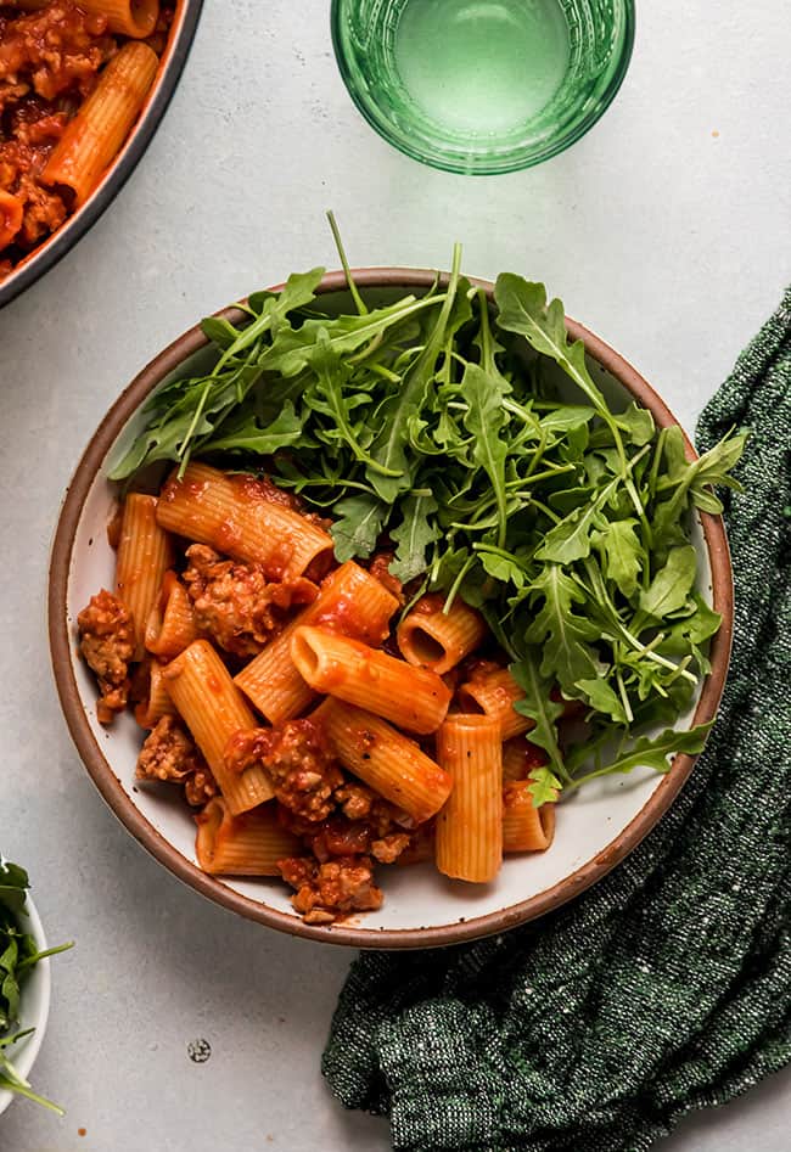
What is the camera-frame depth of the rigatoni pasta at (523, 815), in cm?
68.9
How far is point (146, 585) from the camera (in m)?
0.689
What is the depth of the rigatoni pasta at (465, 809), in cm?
67.6
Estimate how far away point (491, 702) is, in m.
0.686
